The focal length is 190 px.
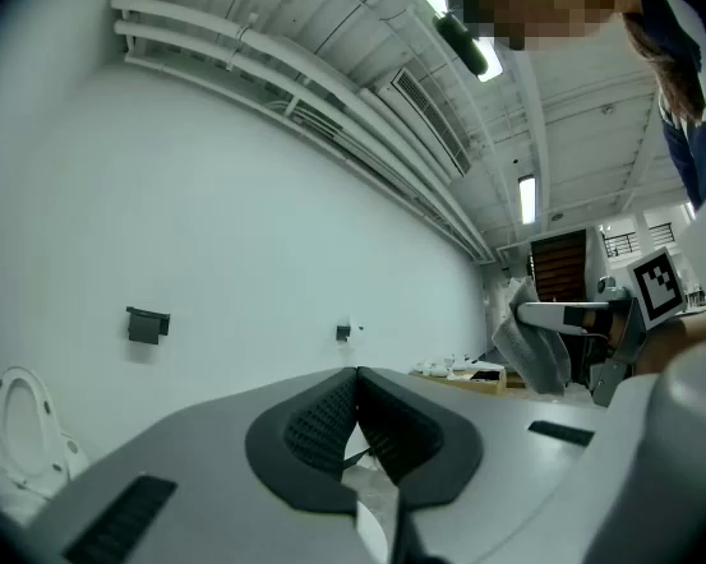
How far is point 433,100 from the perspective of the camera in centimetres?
121.7

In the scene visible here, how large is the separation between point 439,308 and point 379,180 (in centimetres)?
178.6

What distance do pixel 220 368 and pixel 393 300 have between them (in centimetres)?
148.6

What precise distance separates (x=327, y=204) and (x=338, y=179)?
334mm

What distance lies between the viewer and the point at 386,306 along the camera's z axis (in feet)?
5.743

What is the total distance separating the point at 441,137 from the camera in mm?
1385

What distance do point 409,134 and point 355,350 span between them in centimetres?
188.0

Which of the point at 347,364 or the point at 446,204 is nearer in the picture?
the point at 347,364

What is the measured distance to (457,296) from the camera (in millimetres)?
2979

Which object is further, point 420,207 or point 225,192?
point 420,207

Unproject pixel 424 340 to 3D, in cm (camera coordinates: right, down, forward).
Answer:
(81.6, 67.3, 209.0)

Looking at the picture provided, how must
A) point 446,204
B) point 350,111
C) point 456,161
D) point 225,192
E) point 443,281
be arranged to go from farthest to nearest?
point 443,281
point 446,204
point 456,161
point 350,111
point 225,192

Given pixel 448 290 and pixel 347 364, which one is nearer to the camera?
pixel 347 364

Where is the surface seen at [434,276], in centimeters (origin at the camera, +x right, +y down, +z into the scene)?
(111.1, -7.4, 249.5)

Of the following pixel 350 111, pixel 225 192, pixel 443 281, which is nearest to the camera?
pixel 225 192

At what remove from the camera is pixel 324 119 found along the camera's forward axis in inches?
49.99

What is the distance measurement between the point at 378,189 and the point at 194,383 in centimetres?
221.4

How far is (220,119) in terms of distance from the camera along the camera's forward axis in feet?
3.031

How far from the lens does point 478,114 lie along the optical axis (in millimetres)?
1108

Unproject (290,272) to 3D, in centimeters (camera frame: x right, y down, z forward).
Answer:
(-39.9, -6.0, 119.9)

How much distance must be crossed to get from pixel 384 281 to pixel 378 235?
0.453 m

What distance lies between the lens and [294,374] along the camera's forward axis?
110.7cm

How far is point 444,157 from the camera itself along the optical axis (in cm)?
162.7
